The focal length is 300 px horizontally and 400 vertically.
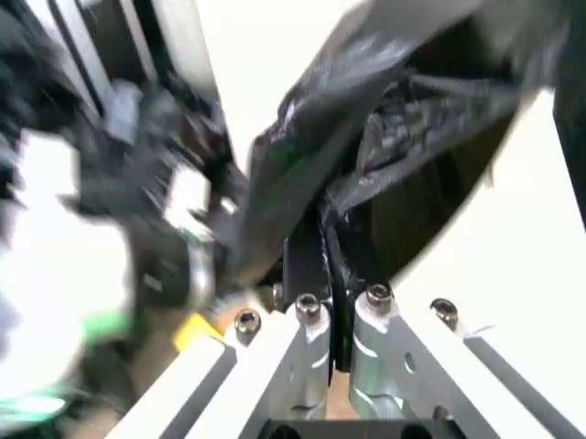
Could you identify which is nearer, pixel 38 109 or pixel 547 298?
pixel 547 298

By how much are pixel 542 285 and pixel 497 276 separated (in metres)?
0.056

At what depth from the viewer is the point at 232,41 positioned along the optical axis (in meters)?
0.575

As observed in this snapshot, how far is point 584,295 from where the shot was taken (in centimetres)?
40.3

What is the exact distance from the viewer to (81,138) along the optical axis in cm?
78.0

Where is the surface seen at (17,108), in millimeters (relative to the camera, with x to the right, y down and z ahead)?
(-612, -188, 665)

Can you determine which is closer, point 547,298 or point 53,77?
point 547,298

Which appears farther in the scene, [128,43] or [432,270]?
[128,43]

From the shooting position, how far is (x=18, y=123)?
66.9 cm

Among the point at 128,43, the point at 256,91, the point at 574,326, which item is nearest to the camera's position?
the point at 574,326

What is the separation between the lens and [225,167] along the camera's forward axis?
2.461 ft

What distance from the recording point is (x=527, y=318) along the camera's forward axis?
0.475 meters

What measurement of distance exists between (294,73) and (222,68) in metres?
0.188

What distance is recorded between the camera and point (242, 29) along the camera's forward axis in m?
0.546

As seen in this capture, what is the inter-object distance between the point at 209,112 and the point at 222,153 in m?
0.124

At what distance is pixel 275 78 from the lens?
55.2 centimetres

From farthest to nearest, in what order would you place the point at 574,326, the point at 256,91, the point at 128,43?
1. the point at 128,43
2. the point at 256,91
3. the point at 574,326

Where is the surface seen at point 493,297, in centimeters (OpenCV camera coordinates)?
(34.7, 10.0, 50.2)

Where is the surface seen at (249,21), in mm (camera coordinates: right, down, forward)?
(-71, -264, 527)

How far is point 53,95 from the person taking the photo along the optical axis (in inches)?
28.90

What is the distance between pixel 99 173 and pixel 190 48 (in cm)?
40.2

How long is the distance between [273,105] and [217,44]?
0.151 metres

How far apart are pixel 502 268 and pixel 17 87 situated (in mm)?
1001
